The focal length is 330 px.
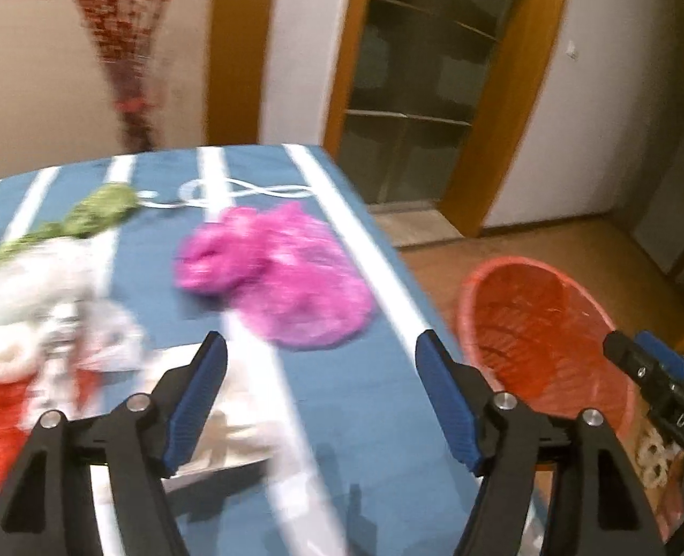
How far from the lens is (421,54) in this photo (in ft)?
3.743

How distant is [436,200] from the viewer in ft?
6.094

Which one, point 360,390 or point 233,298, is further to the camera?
point 233,298

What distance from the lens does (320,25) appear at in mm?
689

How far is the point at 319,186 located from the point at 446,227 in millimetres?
1524

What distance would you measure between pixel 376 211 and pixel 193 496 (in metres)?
1.659

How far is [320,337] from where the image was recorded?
0.238 m

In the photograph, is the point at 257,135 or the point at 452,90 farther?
the point at 452,90

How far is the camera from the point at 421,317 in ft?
0.935

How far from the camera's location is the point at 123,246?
0.266 meters

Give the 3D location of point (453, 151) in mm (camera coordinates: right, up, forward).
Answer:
(617, 676, 1623)

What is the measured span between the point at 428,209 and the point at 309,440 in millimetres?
1833

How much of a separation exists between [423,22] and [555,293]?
1.231 meters

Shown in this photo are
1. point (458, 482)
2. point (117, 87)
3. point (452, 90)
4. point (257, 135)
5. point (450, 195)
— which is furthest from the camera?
point (450, 195)

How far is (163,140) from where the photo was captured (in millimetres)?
498

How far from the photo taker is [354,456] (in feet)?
0.622

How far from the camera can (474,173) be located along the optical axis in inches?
61.89

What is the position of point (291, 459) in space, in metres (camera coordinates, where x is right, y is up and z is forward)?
(-0.030, -0.113, 0.179)

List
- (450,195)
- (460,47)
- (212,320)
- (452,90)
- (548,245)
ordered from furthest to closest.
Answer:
(548,245), (450,195), (452,90), (460,47), (212,320)

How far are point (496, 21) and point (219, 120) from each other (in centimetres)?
139.4

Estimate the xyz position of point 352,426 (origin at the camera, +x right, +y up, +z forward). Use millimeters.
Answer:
(8, -99, 204)

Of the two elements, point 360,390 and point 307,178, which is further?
point 307,178

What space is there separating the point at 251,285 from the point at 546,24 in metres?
1.614
